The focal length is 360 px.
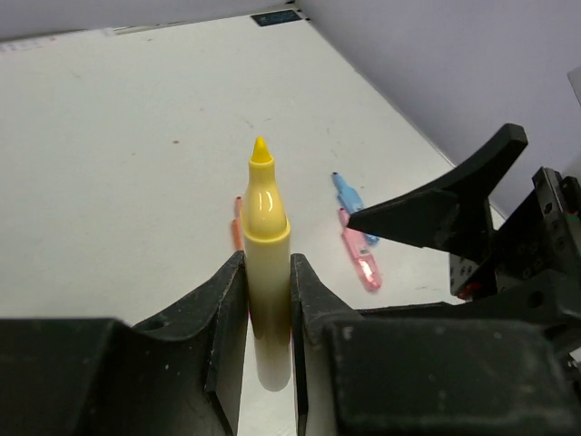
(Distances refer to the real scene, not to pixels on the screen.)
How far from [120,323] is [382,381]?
0.089 ft

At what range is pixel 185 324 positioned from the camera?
75 mm

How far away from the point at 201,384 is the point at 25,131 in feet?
1.547

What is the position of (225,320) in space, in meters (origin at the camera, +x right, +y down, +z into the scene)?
(-0.013, 0.022, 0.081)

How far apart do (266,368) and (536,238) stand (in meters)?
0.144

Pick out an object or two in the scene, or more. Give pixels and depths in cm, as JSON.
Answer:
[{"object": "pink highlighter", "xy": [361, 259], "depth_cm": 44.4}, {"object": "blue highlighter", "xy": [349, 197], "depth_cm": 48.8}, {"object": "yellow highlighter", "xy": [265, 226], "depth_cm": 10.2}]

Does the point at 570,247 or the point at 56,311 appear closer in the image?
the point at 570,247

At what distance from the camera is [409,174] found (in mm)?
564

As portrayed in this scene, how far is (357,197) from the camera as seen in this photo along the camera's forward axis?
1.615 ft

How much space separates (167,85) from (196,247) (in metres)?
0.259

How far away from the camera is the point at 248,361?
0.357 meters

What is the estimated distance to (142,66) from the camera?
1.690 ft

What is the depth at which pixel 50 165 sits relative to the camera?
0.399 meters

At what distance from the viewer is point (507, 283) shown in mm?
184

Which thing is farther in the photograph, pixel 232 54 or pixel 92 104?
pixel 232 54

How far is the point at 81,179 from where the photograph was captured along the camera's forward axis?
40.2 cm

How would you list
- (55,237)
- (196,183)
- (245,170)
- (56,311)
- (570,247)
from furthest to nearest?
(245,170)
(196,183)
(55,237)
(56,311)
(570,247)

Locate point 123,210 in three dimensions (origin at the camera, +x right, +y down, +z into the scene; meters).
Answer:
(-0.180, -0.012, 0.398)
